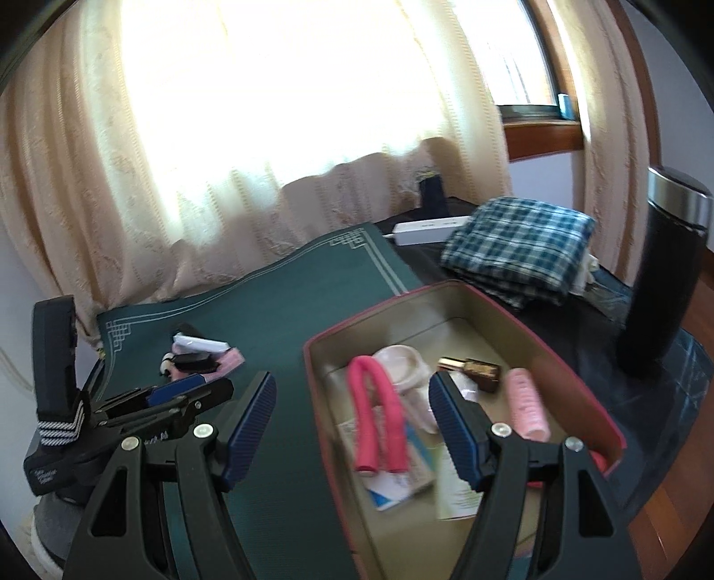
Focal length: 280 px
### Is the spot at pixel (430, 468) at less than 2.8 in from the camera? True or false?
false

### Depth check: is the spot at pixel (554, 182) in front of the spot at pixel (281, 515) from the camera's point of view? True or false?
false

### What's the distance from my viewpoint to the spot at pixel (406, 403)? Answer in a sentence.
The estimated depth of the spot at pixel (406, 403) from the camera is 8.5 in.

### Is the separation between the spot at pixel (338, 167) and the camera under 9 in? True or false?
false

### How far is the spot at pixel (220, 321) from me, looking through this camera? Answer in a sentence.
From the lens, the spot at pixel (220, 321) is about 19.1 in away.

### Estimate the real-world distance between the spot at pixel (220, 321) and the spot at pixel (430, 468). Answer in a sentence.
The straight-line distance between the spot at pixel (220, 321) and the spot at pixel (430, 468) is 17.7 in.

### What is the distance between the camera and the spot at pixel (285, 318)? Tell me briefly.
The depth of the spot at pixel (285, 318) is 16.6 in.

